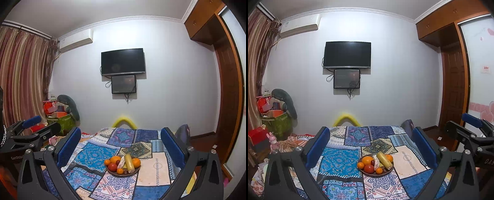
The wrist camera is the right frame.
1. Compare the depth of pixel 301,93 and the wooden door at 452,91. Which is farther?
wooden door at 452,91
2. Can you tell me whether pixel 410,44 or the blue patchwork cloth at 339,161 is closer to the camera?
blue patchwork cloth at 339,161
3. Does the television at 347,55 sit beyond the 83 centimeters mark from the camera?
Yep.
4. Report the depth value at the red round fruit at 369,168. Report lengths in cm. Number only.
39
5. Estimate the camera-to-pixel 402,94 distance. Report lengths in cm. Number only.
173
